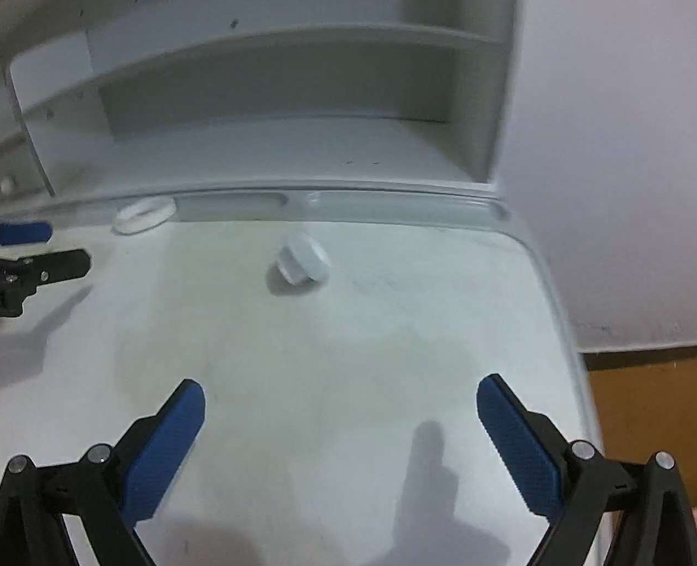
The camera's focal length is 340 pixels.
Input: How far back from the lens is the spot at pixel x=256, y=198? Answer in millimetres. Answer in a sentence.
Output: From where the picture was taken, the spot at pixel x=256, y=198 is about 242mm away.
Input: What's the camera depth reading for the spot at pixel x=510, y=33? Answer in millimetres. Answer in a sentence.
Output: In camera coordinates, the spot at pixel x=510, y=33 has a depth of 180mm.
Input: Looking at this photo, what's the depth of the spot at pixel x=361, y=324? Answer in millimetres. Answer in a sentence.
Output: The camera sees the spot at pixel x=361, y=324 at a depth of 161mm.
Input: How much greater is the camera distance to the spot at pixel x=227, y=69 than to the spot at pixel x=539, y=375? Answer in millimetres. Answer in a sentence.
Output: The spot at pixel x=227, y=69 sits deeper in the scene than the spot at pixel x=539, y=375, by 198mm.
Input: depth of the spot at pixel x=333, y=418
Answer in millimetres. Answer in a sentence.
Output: Relative to the camera, the spot at pixel x=333, y=418 sits at a depth of 128mm.
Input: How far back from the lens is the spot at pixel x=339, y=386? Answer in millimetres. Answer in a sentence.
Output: The spot at pixel x=339, y=386 has a depth from the camera of 138mm.
